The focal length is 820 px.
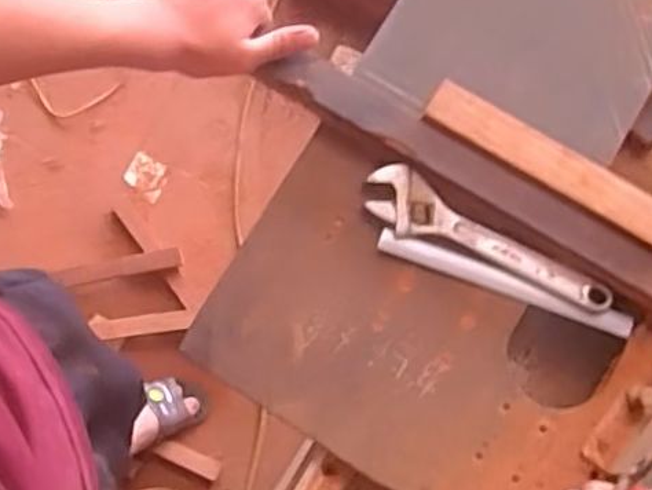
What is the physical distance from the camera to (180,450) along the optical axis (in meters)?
1.392

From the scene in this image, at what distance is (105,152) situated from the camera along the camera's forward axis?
4.887 ft

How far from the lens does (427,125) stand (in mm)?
638

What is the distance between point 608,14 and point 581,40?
0.030 m

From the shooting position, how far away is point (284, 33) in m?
0.617

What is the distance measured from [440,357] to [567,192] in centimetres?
15.3

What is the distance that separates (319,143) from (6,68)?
0.844 ft

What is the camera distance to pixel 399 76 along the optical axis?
682 mm

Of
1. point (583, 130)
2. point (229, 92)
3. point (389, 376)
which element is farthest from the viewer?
point (229, 92)

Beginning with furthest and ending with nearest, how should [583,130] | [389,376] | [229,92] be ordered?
[229,92] > [583,130] > [389,376]

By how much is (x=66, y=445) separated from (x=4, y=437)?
136 millimetres

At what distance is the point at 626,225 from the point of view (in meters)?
0.640

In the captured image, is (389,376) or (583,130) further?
(583,130)

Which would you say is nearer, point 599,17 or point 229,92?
point 599,17

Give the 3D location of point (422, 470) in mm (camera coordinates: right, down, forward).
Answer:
(68, 165, 614)

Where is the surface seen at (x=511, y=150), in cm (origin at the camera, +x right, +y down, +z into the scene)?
(13.4, -7.0, 64.0)

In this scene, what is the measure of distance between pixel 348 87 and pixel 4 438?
36.7 centimetres

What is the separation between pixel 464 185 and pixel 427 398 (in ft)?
0.534

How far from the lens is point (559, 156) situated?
64.0cm

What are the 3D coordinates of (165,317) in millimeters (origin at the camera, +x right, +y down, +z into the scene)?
(-281, 126, 1397)

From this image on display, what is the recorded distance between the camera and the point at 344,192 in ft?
2.106

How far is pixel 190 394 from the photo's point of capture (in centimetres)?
142.6
